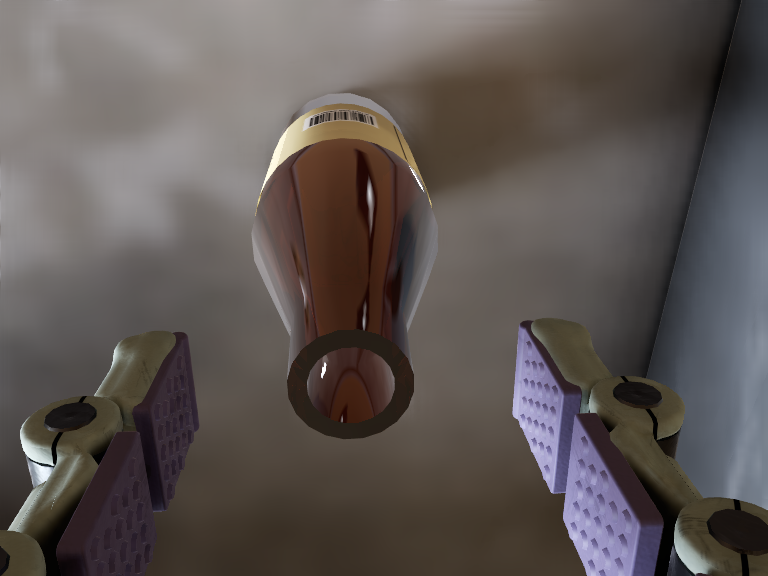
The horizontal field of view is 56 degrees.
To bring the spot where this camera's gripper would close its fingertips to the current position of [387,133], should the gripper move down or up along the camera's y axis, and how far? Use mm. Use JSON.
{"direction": "up", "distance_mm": 78}

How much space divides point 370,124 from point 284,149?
32mm

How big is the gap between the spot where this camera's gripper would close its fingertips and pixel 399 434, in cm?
26.2

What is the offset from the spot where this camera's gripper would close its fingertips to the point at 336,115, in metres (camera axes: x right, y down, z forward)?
(-0.012, -0.086, 0.126)

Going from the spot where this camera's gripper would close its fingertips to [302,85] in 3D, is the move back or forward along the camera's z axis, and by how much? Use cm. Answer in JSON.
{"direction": "forward", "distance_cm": 18.0}

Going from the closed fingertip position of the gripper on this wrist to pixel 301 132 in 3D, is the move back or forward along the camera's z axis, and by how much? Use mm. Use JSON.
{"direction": "forward", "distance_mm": 117}

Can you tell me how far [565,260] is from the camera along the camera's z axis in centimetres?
35.9

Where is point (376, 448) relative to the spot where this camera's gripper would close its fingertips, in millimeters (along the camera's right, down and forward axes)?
(1, 64, 259)

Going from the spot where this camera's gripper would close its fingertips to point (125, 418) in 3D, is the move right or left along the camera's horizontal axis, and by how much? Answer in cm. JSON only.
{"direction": "left", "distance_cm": 3.8}

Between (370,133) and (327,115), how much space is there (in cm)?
3.2

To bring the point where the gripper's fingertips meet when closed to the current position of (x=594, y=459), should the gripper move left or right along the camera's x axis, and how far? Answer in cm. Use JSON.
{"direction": "right", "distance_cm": 3.6}

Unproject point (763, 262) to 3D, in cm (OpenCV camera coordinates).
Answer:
(14.9, -1.0, 28.6)

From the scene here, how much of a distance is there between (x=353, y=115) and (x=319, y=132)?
0.028 metres

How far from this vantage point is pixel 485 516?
0.420m

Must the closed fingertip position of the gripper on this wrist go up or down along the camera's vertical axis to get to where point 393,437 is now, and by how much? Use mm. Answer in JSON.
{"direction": "down", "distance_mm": 57}

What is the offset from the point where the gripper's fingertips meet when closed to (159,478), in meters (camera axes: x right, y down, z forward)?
(-0.034, 0.009, -0.013)

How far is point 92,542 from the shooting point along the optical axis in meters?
0.093

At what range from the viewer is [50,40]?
30.4cm

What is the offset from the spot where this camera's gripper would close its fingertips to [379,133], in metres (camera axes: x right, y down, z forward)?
(0.003, -0.076, 0.111)

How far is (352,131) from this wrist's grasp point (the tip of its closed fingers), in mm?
126
